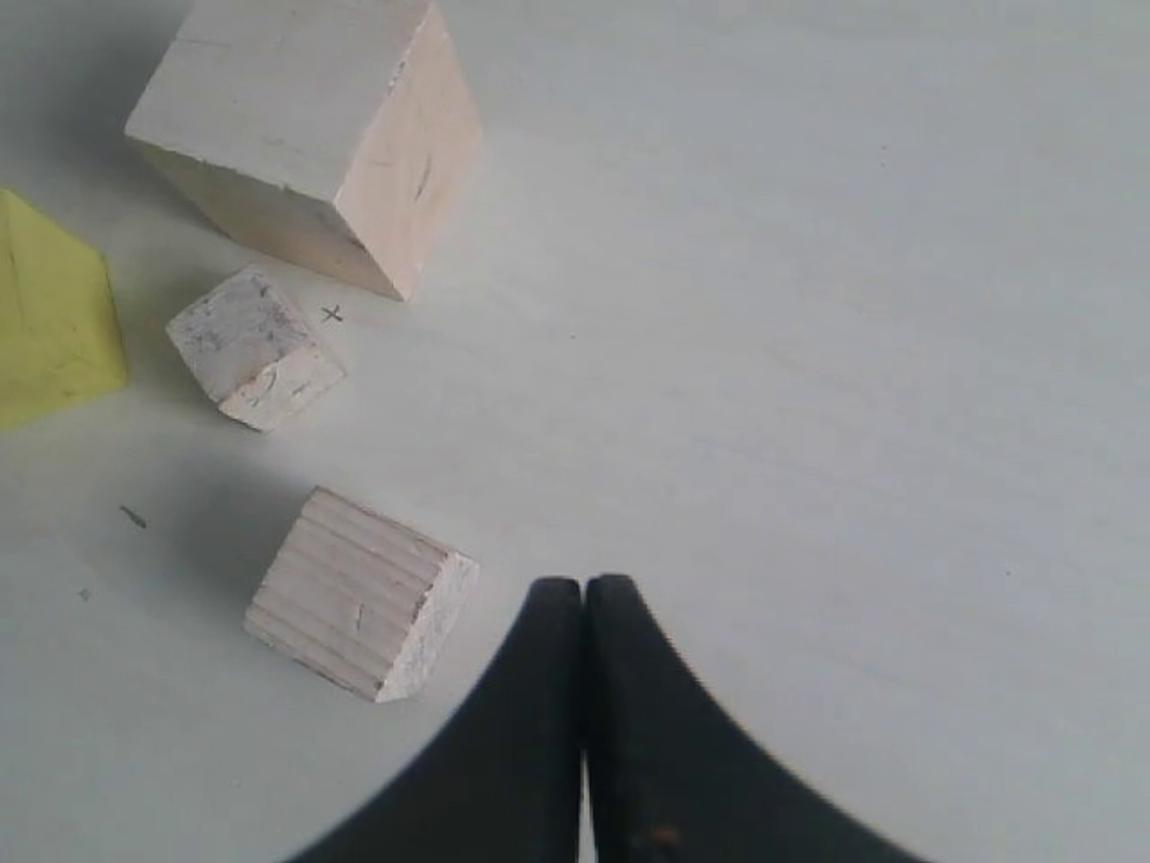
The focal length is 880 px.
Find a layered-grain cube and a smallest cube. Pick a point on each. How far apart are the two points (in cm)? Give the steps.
Layered-grain cube: at (362, 596), depth ≈ 27.2 cm
Smallest cube: at (257, 347), depth ≈ 30.7 cm
Gap across the image ≈ 9.0 cm
Depth gap = 30.7 - 27.2 = 3.5 cm
Total distance = sqrt(gap across the image^2 + depth gap^2) = sqrt(9.0^2 + 3.5^2) = 9.7 cm
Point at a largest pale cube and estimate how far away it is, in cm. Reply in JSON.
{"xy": [308, 135], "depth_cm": 28.0}
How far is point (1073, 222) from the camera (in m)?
0.331
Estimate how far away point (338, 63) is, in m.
0.285
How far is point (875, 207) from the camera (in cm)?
34.1
